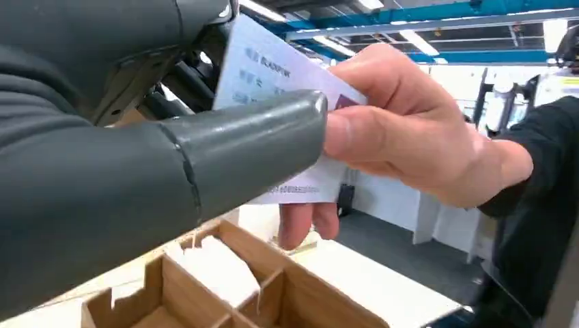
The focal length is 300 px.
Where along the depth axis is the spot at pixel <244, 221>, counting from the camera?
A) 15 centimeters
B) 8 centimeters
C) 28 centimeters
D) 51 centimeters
D
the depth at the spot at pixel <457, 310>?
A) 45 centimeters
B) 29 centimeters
A
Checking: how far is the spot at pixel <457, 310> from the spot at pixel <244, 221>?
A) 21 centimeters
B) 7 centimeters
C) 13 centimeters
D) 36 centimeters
D
